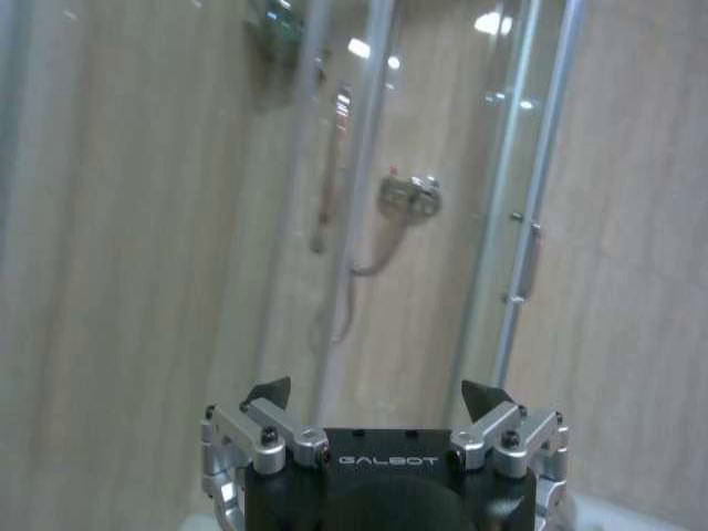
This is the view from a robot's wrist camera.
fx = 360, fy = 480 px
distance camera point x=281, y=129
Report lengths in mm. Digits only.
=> 1209
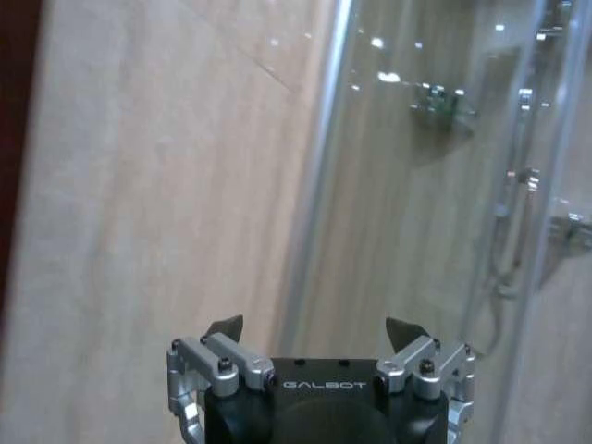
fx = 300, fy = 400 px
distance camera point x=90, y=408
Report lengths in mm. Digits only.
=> 444
